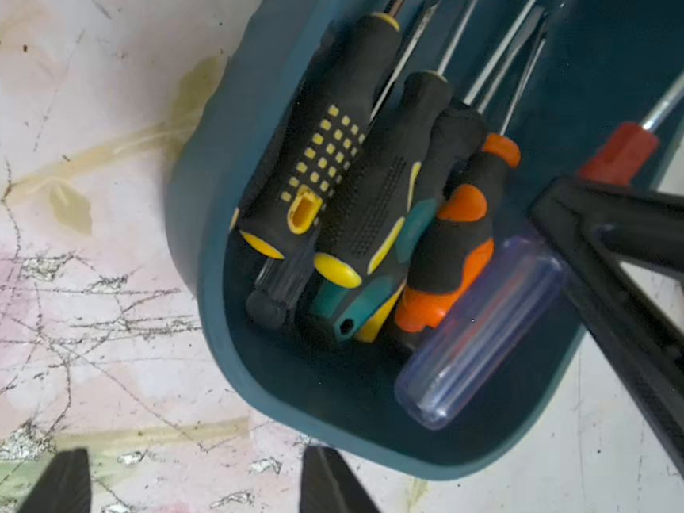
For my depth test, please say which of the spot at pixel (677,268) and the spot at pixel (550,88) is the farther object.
The spot at pixel (550,88).
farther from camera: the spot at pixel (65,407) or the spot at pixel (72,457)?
The spot at pixel (65,407).
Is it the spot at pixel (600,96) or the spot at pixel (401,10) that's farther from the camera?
The spot at pixel (600,96).
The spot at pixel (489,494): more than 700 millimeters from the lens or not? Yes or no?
No.
